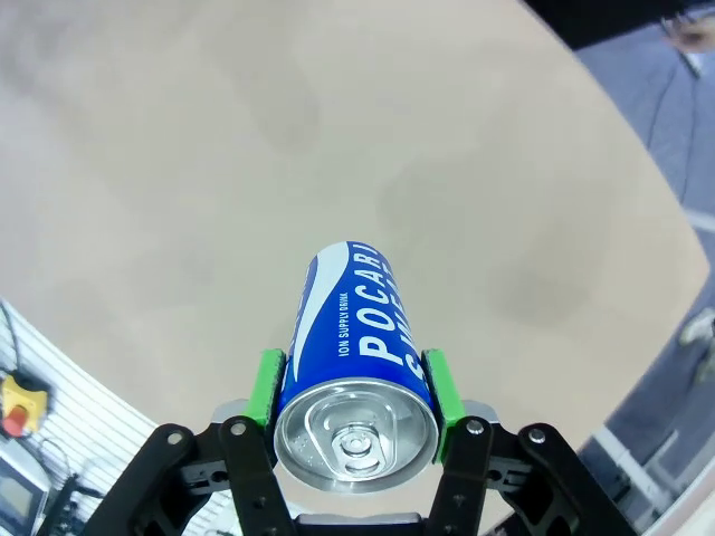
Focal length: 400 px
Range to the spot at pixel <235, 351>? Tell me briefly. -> Relative to the camera, the spot at pixel <235, 351> sits at a depth of 381 mm.
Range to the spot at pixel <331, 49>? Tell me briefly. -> Relative to the camera, the spot at pixel <331, 49> sits at a depth of 319 mm.
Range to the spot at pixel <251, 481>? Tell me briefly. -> Relative to the camera, the spot at pixel <251, 481> sits at a depth of 82 mm.
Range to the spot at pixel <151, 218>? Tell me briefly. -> Relative to the camera, the spot at pixel <151, 218> sits at a depth of 342 mm.
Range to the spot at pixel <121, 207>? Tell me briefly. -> Relative to the camera, the spot at pixel <121, 207> sits at a depth of 337 mm.
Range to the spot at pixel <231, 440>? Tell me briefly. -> Relative to the camera, the spot at pixel <231, 440> sits at a depth of 94 mm.
